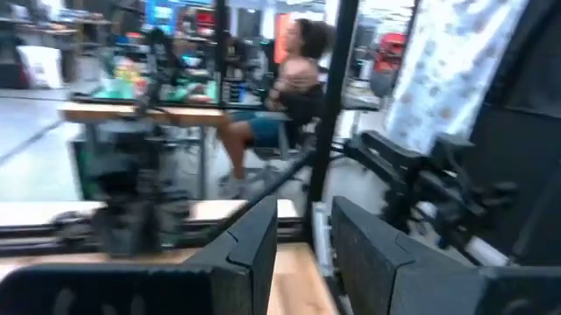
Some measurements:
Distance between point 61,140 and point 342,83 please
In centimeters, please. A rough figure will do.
318 centimeters

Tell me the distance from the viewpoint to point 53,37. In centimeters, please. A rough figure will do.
394 centimeters

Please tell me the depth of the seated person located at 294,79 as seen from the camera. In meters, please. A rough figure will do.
1.86 meters

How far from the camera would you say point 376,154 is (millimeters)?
782 millimeters

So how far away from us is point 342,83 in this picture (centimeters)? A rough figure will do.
55 centimeters

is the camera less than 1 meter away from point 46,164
No

